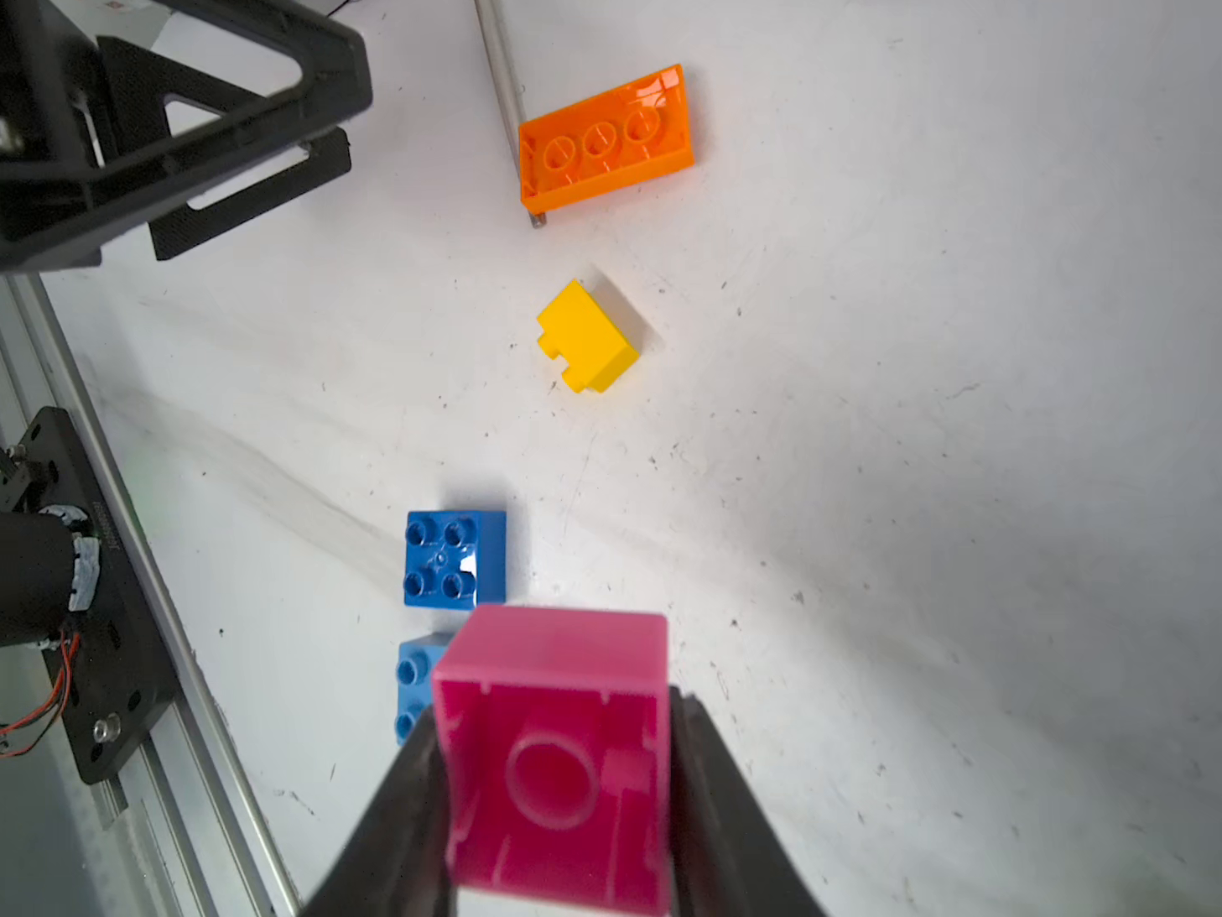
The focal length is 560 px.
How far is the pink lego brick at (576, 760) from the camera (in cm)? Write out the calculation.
Actual span ≈ 3.1 cm
Edge pixels: (444, 760), (671, 760)
Apparent span = 671 − 444 = 227 px
Distance = focal length × actual span / apparent span = 560 × 3.1 / 227 = 7.6 cm
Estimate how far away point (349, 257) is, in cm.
26.5
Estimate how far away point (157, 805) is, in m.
0.26
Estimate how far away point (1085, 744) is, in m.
0.14
